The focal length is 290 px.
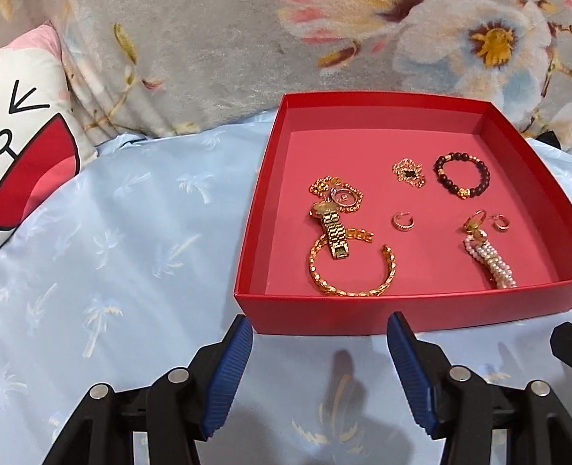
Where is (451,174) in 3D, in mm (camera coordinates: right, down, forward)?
(159, -58, 246)

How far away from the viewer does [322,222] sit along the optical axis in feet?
0.692

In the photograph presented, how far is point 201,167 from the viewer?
304 millimetres

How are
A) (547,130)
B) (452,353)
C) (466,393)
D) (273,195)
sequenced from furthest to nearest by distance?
1. (547,130)
2. (273,195)
3. (452,353)
4. (466,393)

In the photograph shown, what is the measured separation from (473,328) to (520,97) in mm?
349

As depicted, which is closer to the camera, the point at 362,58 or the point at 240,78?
the point at 362,58

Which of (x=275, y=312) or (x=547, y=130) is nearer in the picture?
(x=275, y=312)

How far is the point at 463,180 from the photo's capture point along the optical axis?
9.37 inches

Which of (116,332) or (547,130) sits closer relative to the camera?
(116,332)

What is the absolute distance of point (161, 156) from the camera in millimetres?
327

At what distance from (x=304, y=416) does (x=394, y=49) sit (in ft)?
1.222

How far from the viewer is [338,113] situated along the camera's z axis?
0.988 ft

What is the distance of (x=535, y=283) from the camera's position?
0.158 m

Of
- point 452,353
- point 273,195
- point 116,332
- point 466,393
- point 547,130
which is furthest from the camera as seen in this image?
point 547,130

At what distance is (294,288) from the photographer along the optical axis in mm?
190

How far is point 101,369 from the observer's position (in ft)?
0.495

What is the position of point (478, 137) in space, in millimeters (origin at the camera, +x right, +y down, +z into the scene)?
(229, -118, 282)

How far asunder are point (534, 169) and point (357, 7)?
253 mm

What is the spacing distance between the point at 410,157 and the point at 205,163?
0.219 metres

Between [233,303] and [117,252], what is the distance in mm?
125

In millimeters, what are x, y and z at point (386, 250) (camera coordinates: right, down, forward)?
(70, 12, 195)

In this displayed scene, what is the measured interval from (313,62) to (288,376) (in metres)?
0.337

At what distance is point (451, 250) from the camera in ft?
0.629
